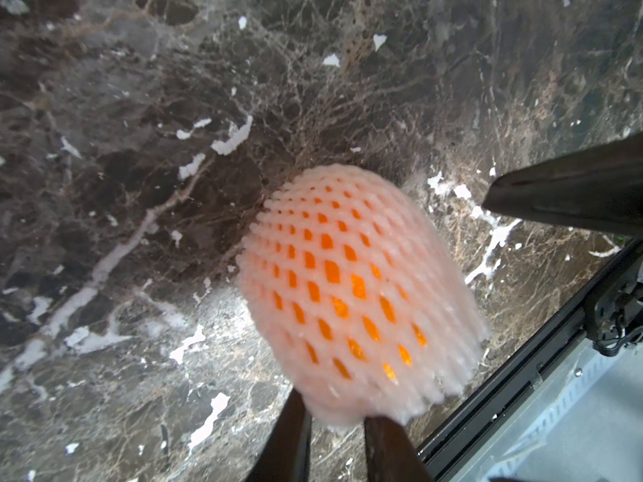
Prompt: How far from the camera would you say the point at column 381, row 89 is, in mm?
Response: 139

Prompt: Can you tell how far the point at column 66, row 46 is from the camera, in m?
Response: 0.097

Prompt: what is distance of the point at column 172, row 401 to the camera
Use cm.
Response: 13.9

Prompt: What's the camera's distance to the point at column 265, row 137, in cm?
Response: 12.5

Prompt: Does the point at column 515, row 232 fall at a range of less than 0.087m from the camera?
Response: no

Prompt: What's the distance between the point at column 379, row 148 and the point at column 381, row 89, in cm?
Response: 2.8

